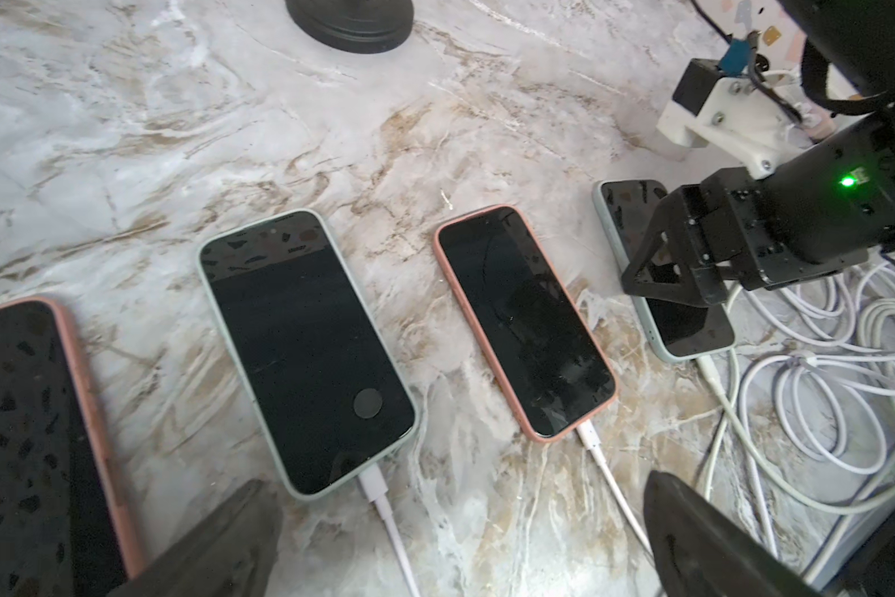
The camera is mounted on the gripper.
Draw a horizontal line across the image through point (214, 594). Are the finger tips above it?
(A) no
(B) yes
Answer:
(B) yes
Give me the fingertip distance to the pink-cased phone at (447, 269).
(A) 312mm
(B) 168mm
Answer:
(B) 168mm
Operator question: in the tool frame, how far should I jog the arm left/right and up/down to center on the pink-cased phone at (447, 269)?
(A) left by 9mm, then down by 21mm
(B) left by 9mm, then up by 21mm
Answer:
(A) left by 9mm, then down by 21mm
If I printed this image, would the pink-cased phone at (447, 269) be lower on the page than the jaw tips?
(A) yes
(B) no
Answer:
(B) no
